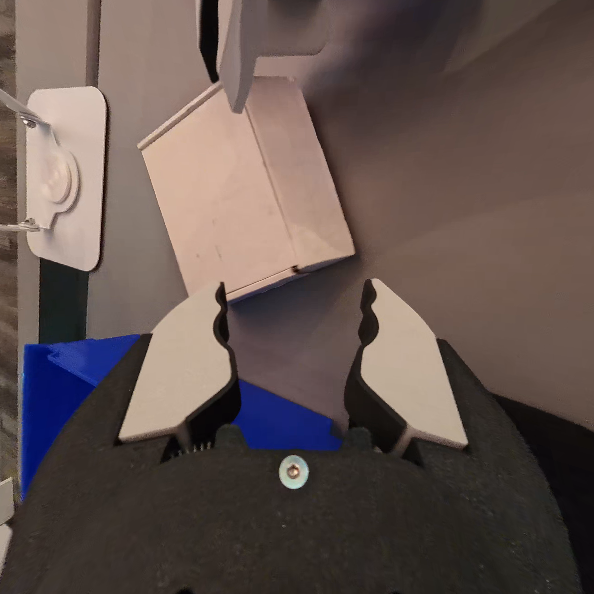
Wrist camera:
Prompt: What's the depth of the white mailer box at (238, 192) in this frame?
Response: Its depth is about 18.9 cm.

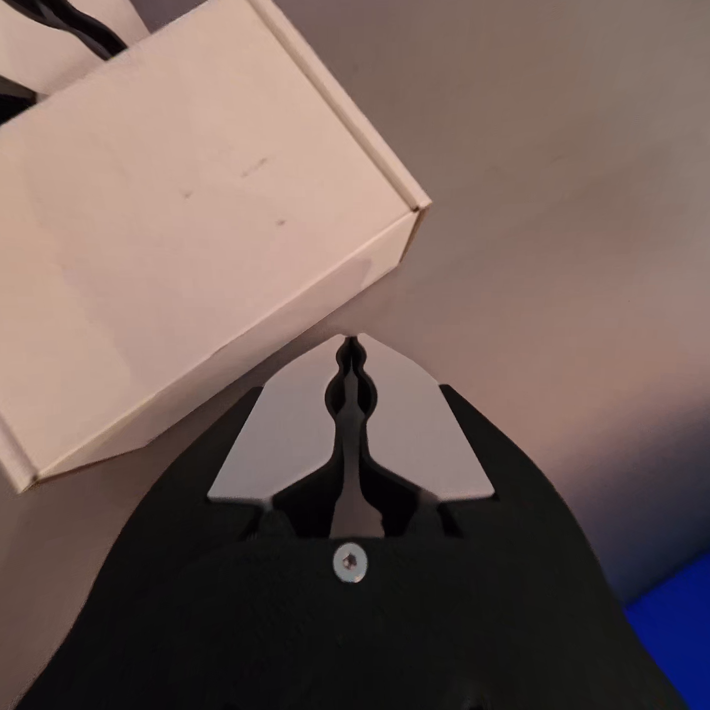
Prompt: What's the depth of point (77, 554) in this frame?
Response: Its depth is about 14.1 cm.

